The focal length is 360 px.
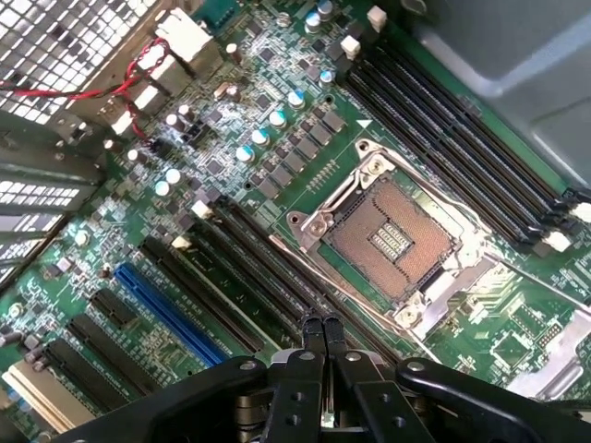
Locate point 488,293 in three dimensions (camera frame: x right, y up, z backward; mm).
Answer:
(108, -38, -202)

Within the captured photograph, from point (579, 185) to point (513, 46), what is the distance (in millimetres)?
87

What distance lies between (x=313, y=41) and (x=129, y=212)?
0.14 metres

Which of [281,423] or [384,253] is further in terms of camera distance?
[384,253]

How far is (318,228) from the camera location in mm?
200

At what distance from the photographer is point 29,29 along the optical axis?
131 millimetres

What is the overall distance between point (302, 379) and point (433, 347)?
13.6cm

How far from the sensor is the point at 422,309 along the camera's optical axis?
0.649 feet

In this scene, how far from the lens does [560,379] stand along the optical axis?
14.0 cm

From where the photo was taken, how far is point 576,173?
0.626ft

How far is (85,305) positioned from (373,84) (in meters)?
0.21

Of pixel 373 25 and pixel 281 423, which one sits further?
pixel 373 25

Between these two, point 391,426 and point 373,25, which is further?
point 373,25

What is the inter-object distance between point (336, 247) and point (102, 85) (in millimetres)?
146

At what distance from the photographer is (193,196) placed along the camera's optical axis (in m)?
0.21

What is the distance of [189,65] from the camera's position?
7.08 inches

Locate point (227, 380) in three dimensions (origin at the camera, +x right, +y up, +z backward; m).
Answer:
(-0.017, -0.040, -0.093)

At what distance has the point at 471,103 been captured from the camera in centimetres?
20.1

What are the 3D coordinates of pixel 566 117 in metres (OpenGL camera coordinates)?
(0.125, 0.050, -0.165)

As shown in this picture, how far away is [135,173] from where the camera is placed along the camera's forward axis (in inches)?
8.23

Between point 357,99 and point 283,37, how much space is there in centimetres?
5.6

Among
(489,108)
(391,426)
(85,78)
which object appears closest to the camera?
(391,426)

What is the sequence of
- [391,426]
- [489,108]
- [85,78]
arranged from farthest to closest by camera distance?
[489,108] > [85,78] > [391,426]
